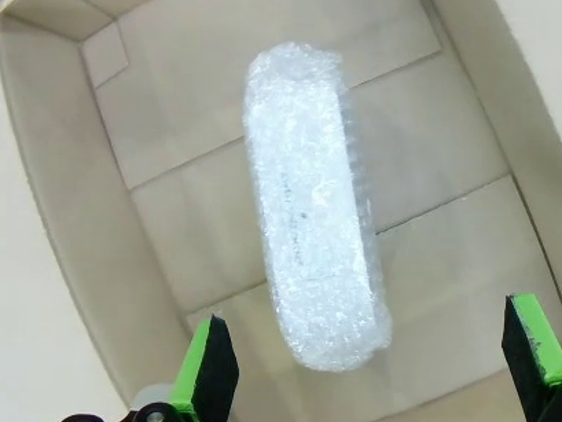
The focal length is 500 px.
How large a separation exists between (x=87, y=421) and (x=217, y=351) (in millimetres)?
45

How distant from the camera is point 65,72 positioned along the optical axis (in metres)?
0.319

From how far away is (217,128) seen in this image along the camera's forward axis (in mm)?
331

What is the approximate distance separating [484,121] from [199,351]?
0.244m

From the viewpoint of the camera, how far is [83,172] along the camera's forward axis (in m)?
0.303

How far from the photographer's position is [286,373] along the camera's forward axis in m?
0.337

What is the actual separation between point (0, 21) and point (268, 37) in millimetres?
177

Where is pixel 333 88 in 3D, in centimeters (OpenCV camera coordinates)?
(2.6, -6.1, 24.3)

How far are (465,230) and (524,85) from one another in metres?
0.119

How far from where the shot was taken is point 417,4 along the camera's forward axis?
0.295m

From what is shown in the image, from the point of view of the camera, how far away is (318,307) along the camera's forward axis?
25.0 centimetres

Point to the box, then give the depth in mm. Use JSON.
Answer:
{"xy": [62, 160], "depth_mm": 287}

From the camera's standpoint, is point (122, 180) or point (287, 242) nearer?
point (287, 242)

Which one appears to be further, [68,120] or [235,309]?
[235,309]

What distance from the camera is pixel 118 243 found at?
0.313 m

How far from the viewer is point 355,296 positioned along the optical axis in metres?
0.246

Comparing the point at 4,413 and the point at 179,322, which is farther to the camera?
the point at 179,322

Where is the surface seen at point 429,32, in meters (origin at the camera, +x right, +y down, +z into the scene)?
(0.094, -0.115, 0.295)
